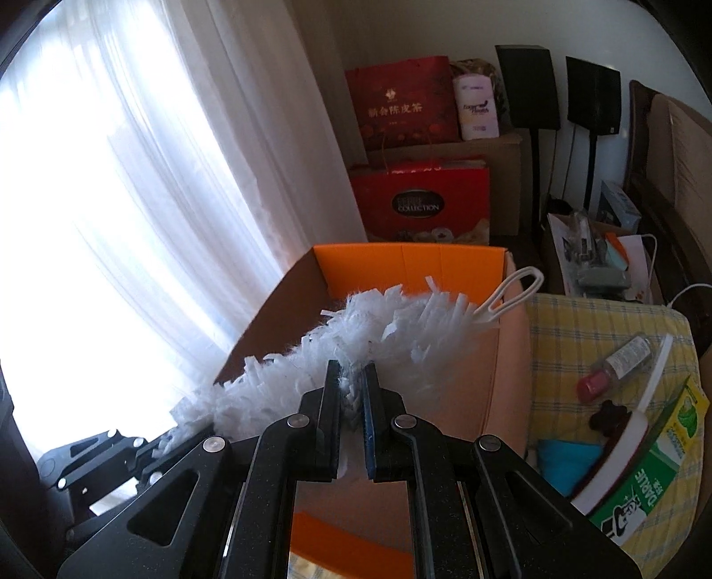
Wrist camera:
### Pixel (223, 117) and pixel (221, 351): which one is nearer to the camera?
pixel (223, 117)

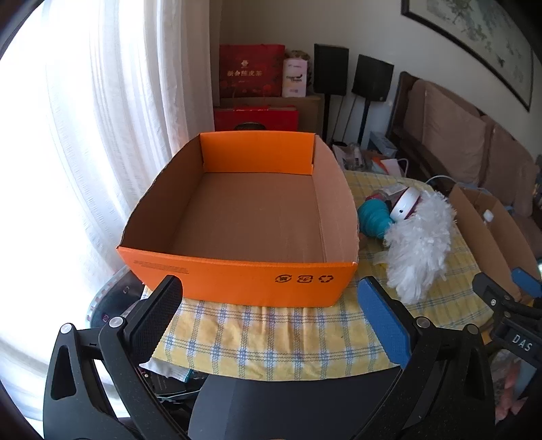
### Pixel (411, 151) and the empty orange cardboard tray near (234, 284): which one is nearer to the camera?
the empty orange cardboard tray near (234, 284)

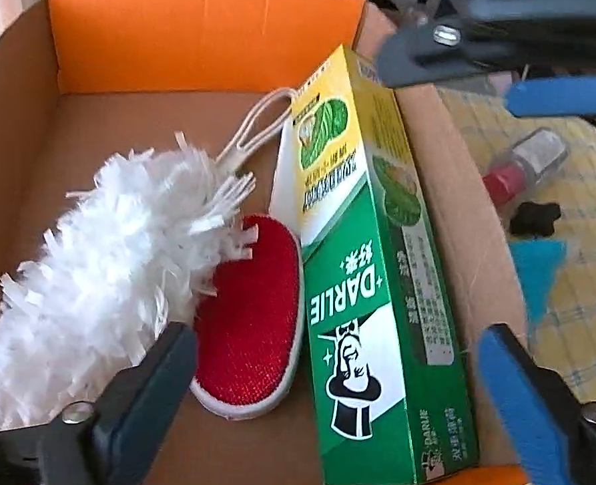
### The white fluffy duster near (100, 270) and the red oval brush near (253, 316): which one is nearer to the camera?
the white fluffy duster

